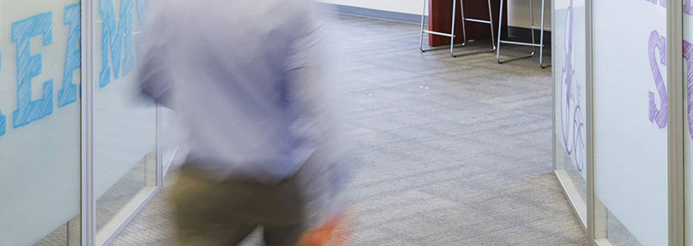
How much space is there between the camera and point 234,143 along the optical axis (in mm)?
2341

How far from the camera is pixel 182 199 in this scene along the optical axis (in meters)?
2.39

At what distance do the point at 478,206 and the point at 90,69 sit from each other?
1.67 metres

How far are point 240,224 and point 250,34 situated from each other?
1.24ft

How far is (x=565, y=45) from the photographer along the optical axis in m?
4.91

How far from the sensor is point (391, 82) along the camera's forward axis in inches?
320

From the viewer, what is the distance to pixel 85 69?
4.04 m

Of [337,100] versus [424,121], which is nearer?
[337,100]

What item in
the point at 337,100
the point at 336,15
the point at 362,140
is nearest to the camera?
the point at 337,100

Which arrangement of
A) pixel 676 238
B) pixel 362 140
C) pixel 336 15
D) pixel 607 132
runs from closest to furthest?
1. pixel 676 238
2. pixel 607 132
3. pixel 362 140
4. pixel 336 15

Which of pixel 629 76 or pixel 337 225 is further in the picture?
pixel 629 76

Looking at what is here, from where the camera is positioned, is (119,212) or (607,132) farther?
(119,212)

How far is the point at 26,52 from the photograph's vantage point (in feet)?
11.8

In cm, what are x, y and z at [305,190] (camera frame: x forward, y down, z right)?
(238, 13, -8)

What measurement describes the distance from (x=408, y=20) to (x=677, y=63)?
340 inches

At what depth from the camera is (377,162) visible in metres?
5.69

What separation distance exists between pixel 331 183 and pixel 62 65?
1.74 m

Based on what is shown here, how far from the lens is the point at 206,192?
2.37 meters

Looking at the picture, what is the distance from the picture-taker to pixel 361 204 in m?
4.90

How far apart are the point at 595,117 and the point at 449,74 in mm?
4383

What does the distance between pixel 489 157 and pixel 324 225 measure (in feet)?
11.2

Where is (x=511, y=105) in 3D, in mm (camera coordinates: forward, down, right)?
(7214, -107, 1003)

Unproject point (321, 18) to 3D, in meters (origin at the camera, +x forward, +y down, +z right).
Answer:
(2.37, -0.21, -0.05)
